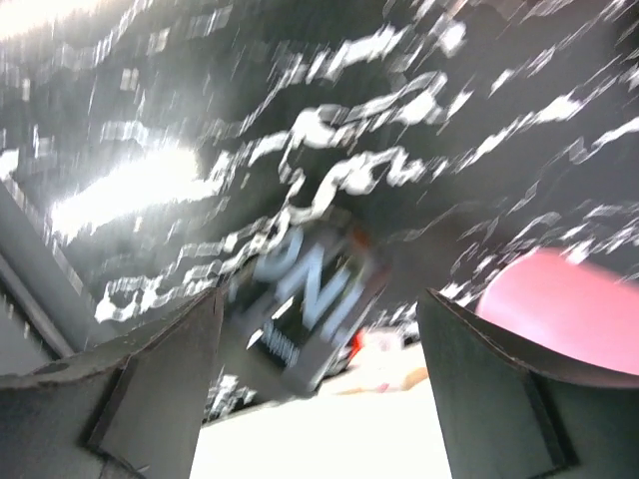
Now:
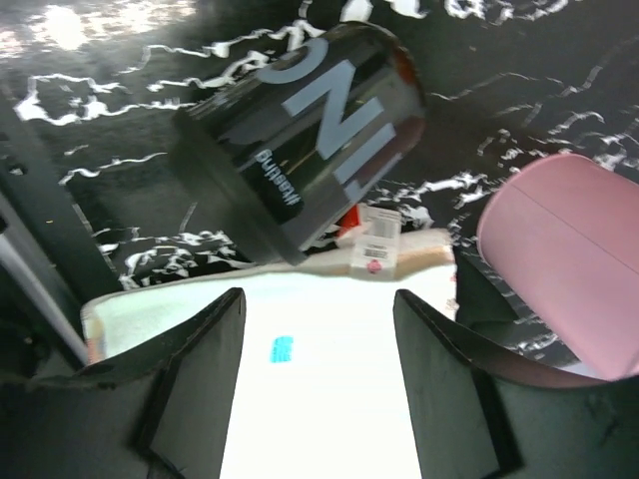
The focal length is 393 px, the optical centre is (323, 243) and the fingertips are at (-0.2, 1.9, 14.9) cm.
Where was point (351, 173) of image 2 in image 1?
[337, 324]
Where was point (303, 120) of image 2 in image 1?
[291, 297]
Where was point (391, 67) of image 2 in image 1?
[351, 242]
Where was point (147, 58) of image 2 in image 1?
[180, 256]
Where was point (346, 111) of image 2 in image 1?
[323, 281]
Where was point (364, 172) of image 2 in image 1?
[348, 320]
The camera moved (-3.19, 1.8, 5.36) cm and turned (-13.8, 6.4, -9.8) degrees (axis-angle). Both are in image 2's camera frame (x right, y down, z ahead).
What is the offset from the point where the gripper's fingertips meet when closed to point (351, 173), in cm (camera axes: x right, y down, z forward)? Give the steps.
In image 1: (337, 324)
Lens distortion: small
Without the rotation = (337, 324) rotated by (13.8, -6.4, 9.8) degrees = (287, 226)
Disparity in x = 287 - 351 = -64 px
Pixels from centre = 287 - 323 = -36 px
Depth = (focal length * move right - pixels from centre * move ahead) / disparity = (393 * (-3.19) - (-36) * 5.36) / (-64) = (-1253.67 - (-192.96)) / (-64) = -1060.71 / (-64) = 16.6 cm
Right of the camera = (x - centre x) * depth / focal length = (351 - 323) * 16.6 / 393 = 1.2 cm
Down from the camera = (y - centre y) * depth / focal length = (173 - 243) * 16.6 / 393 = -3.0 cm
From the fingertips = (right, down, depth) - fingertips = (1.2, -3.0, 16.6) - (-0.2, 1.9, 14.9) = (1.4, -4.9, 1.7) cm
If I closed now, would that point be between the fingertips? no
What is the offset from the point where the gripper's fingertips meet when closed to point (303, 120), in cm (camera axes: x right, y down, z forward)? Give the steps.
In image 1: (291, 297)
Lens distortion: small
Without the rotation = (291, 297) rotated by (13.8, -6.4, 9.8) degrees = (246, 192)
Disparity in y = 192 - 120 = 72 px
Pixels from centre = 192 - 243 = -51 px
Depth = (focal length * move down - pixels from centre * move ahead) / disparity = (393 * 1.8 - (-51) * 5.36) / 72 = (707.4 - (-273.36)) / 72 = 980.76 / 72 = 13.6 cm
Right of the camera = (x - centre x) * depth / focal length = (303 - 323) * 13.6 / 393 = -0.7 cm
Down from the camera = (y - centre y) * depth / focal length = (120 - 243) * 13.6 / 393 = -4.3 cm
From the fingertips = (right, down, depth) - fingertips = (-0.7, -4.3, 13.6) - (-0.2, 1.9, 14.9) = (-0.5, -6.2, -1.3) cm
If I closed now, would that point be between the fingertips? no
